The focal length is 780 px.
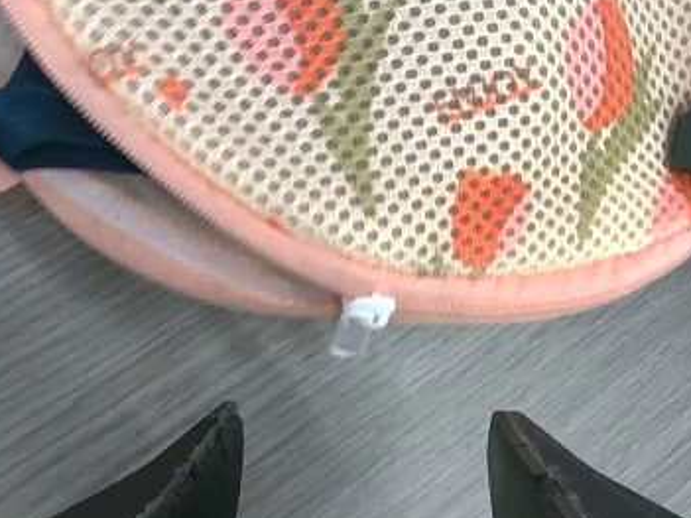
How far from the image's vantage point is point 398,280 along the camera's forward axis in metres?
0.15

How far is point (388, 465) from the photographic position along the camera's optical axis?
7.87 inches

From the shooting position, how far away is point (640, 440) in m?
0.22

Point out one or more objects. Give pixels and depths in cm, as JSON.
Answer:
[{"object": "bra", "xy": [50, 134], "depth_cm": 14.7}]

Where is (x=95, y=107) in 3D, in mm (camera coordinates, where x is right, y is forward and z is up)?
(-43, 140, 26)

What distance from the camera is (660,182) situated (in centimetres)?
17.5

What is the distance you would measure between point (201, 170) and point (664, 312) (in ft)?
0.50

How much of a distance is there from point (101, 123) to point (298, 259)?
4.2 cm

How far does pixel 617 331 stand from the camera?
0.22 metres

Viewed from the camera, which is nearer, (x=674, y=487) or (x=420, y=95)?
(x=420, y=95)

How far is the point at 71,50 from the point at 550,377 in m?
0.15

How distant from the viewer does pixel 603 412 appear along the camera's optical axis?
8.62 inches

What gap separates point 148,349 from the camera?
0.615ft

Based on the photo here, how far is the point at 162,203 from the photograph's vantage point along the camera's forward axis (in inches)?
6.15

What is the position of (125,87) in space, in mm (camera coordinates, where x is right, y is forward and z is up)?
(-38, 140, 30)

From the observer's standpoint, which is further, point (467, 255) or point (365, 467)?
point (365, 467)

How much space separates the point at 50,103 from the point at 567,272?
10.7 cm

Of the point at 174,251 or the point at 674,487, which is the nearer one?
the point at 174,251
